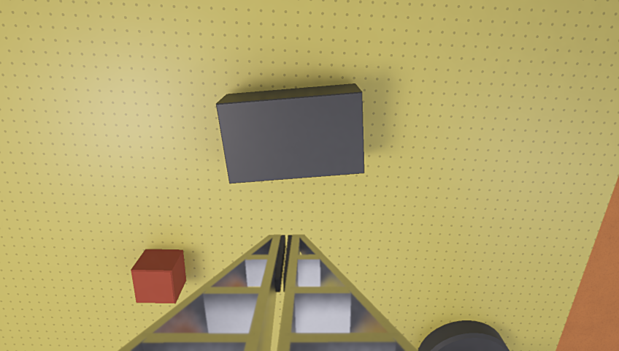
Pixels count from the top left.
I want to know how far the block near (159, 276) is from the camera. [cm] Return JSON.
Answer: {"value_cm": 31.9}
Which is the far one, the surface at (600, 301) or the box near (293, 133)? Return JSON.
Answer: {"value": "surface at (600, 301)"}
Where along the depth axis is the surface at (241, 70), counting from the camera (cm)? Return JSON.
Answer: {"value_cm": 29.2}
